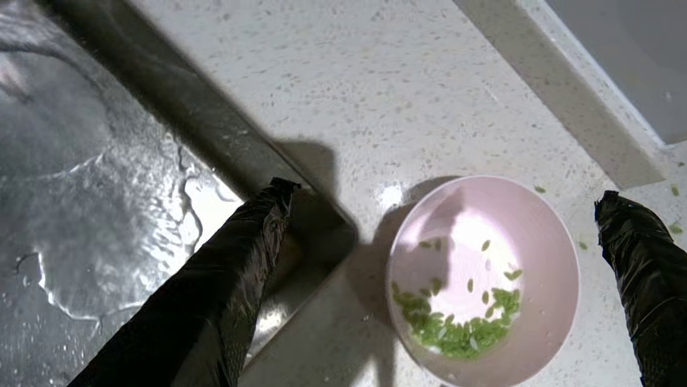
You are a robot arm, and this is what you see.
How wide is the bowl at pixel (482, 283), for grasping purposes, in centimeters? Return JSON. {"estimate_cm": 12}
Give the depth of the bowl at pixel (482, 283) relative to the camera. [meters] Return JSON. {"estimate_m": 0.27}
